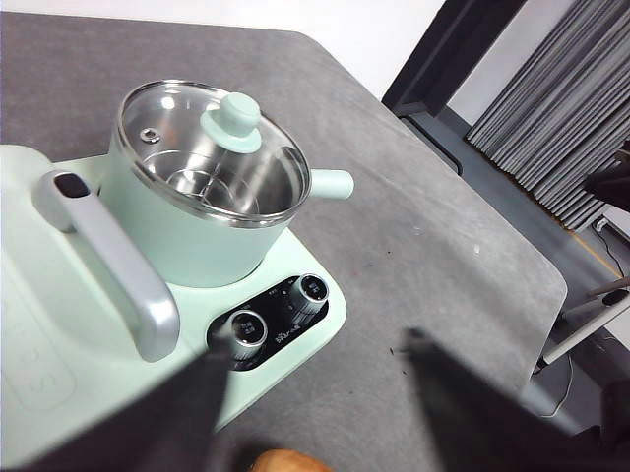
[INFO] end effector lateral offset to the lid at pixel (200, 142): 99 mm to the left.
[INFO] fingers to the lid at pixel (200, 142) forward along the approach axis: 257 mm.
